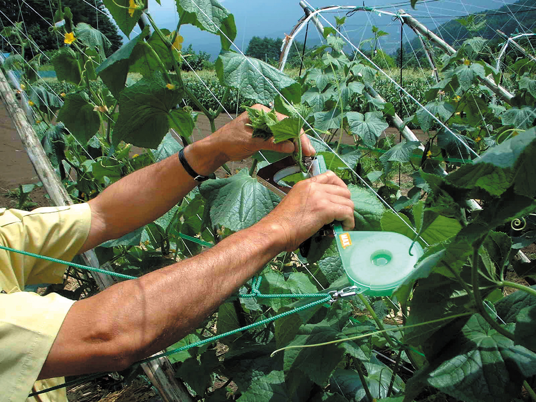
How much distance separates the camera from the wooden stake at <452, 51>, in feet? Tell me briefly.

About 10.0 ft from the camera.

Of the spot at pixel <56, 276> and the spot at pixel <527, 176>, which lies nearer to the camera? Tell me briefly.

Should be the spot at pixel <527, 176>.

Answer this for the image: the spot at pixel <257, 209> closer to the camera than the spot at pixel <32, 333>?

no

Next, the distance between the spot at pixel <56, 276> and the wooden stake at <452, 51>. Use feet. Tell me briefly.

Roughly 6.8 ft in a straight line.

